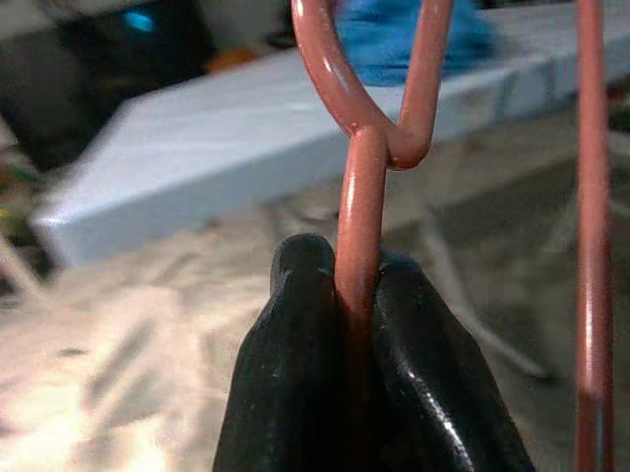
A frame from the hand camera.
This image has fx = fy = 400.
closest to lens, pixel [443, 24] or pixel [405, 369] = pixel [405, 369]
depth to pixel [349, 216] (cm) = 7.9
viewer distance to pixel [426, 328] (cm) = 6.3
